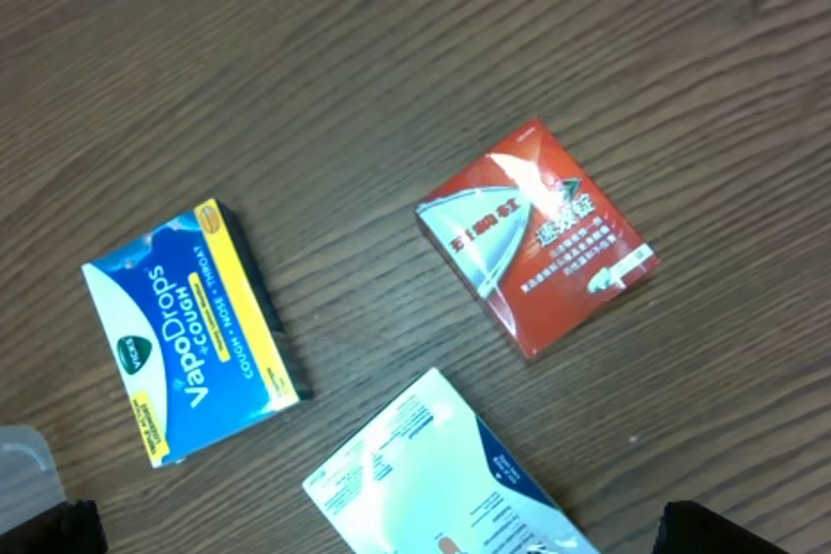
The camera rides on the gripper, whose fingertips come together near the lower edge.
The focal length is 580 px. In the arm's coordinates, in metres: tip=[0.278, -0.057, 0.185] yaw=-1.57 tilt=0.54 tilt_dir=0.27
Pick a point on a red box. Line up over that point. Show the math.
Red box: pixel (532, 235)
Going straight down, the gripper lands at: (430, 434)
Gap right in the image: about 0.045 m
Gap up in the image: about 0.088 m
Image right, in the arm's axes = (cos(yaw), sin(yaw)) = (cos(-1.57), sin(-1.57)) = (0.001, -1.000)
Image up, in the arm's axes = (-sin(yaw), cos(yaw)) = (1.000, 0.001)
Move = gap right * image right + gap up * image up = 0.045 * (0.001, -1.000) + 0.088 * (1.000, 0.001) = (0.088, -0.045) m
Goal = tip + move = (0.278, -0.057) + (0.088, -0.045) = (0.366, -0.102) m
Distance to move = sqrt(0.088^2 + (-0.045)^2) = 0.099 m
Already lined up (within 0.02 m)? 0.099 >= 0.02, so no
